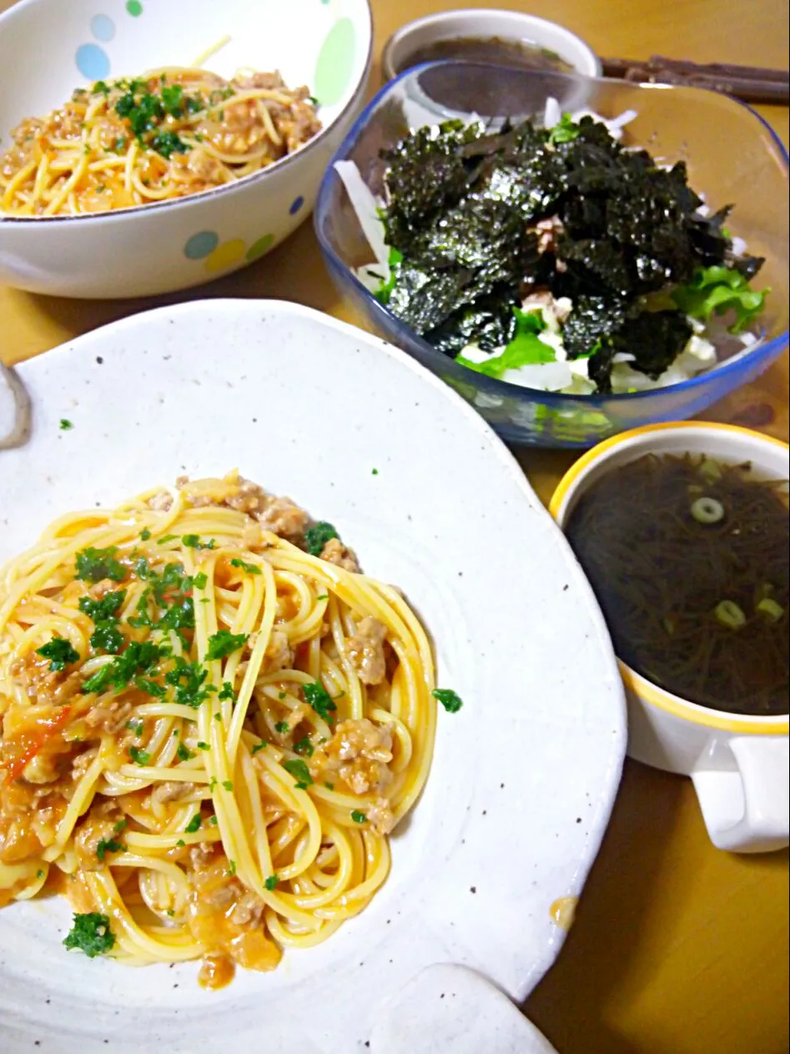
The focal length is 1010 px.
Could you tell me how far apart the dark brown broth at (490, 54) and the green lettuce leaf at (721, 296) really are? (Unit: cm) Round it.

The distance is about 19 cm.

Whats the length of the dark brown broth at (490, 54)
(Unit: cm) Round it.

About 8 cm.

